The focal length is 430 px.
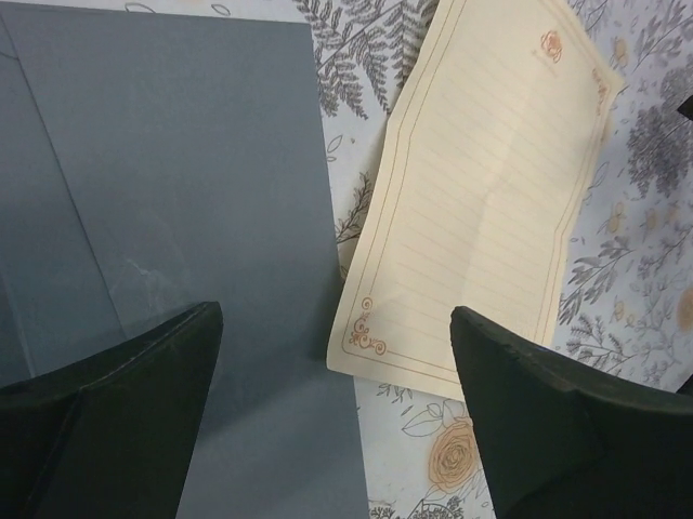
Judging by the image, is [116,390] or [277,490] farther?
[277,490]

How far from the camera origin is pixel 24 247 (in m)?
0.123

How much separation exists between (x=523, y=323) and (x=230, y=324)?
168 mm

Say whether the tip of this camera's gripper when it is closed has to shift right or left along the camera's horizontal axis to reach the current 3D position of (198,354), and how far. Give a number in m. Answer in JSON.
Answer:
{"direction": "left", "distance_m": 0.040}

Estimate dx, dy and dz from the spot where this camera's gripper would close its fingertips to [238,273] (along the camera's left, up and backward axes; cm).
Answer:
(3.5, 1.4, -0.6)

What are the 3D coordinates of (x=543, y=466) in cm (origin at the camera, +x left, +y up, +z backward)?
(-4.0, -4.0, -8.2)

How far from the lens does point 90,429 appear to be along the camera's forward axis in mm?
72

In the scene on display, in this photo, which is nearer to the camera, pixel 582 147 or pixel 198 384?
pixel 198 384

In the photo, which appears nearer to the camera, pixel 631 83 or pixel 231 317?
pixel 231 317

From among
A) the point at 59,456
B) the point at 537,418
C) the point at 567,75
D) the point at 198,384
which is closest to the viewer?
the point at 59,456

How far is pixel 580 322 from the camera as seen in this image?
0.270m

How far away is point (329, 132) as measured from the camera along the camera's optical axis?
0.168 metres

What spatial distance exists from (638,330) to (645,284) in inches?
1.32

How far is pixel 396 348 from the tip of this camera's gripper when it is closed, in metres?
0.050

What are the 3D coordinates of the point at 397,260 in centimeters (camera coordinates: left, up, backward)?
(-2.7, 0.2, -18.9)

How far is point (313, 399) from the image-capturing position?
178 mm

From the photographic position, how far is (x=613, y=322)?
0.948ft

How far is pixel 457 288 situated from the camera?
0.211 meters

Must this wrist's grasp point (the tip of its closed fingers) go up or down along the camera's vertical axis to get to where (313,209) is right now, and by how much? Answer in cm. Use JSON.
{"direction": "up", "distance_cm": 3.9}

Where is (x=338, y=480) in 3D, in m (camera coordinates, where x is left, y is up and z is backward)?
(0.000, -0.098, -0.190)

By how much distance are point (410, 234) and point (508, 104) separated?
0.089 m

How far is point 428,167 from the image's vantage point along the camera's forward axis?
194 mm

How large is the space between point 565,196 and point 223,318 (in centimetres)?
20.4

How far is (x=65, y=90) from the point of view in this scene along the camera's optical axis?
0.124 meters

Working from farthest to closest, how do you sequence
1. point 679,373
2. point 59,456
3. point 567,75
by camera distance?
point 679,373, point 567,75, point 59,456

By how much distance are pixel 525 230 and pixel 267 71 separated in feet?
0.521
